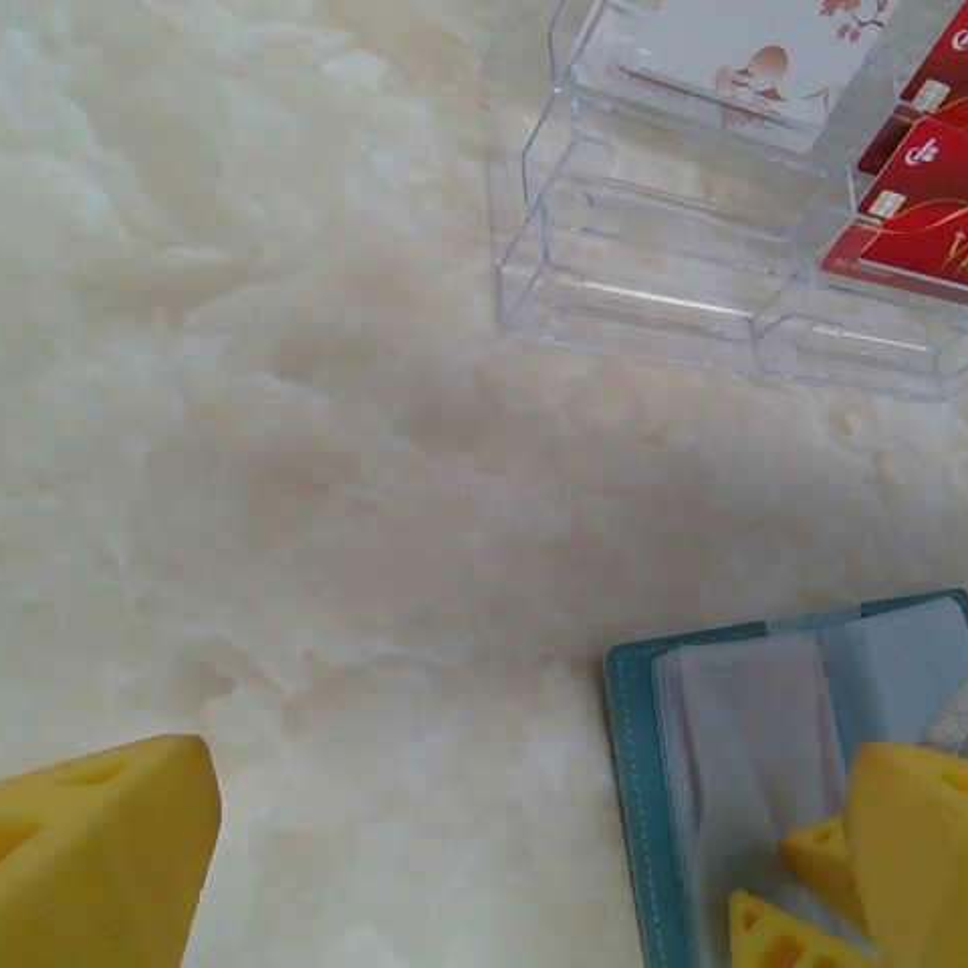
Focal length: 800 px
Input: In the wrist view, how should the gripper be shifted to sit in line with the card holder at 644,807?
Output: Right by 3.0 centimeters and down by 9.2 centimeters
Input: how far do the fingers have to go forward to get to the card holder at 644,807
Output: 8.0 centimeters
